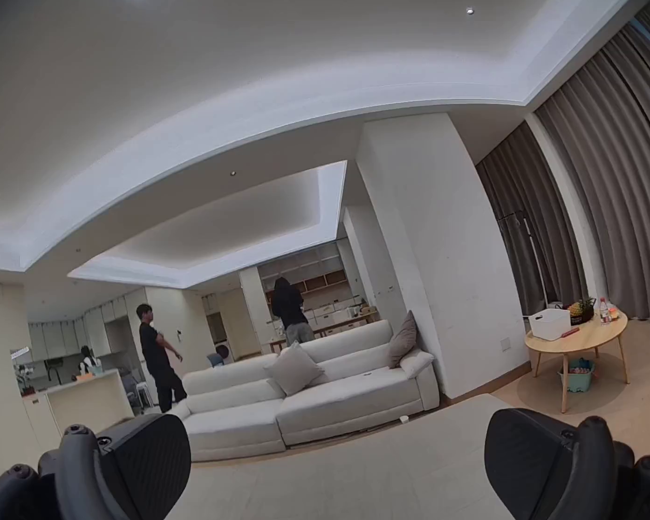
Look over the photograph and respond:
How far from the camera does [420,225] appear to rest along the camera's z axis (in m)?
1.858

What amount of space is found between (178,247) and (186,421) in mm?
3022

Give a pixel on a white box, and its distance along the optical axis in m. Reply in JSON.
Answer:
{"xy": [551, 323], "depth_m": 1.255}

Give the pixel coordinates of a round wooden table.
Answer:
(577,343)

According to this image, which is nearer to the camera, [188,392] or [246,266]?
[188,392]

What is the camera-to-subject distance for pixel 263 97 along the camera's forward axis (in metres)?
1.798

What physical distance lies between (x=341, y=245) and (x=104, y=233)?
459.2cm

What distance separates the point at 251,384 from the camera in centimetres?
240.4

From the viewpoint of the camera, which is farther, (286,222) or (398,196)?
(286,222)

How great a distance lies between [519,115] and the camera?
2.177 metres

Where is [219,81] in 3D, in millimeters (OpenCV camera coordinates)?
(-742, -1278, 1529)

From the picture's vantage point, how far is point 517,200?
9.546 ft

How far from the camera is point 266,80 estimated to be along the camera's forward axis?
5.482 feet

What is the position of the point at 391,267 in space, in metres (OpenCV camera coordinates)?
(0.996, 0.098, 3.890)

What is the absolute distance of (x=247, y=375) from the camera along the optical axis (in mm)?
2446

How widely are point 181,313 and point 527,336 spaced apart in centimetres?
648.1

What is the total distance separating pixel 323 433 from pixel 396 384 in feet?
2.297

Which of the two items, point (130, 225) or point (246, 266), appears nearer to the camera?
point (130, 225)

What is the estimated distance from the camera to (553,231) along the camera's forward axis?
238.8cm
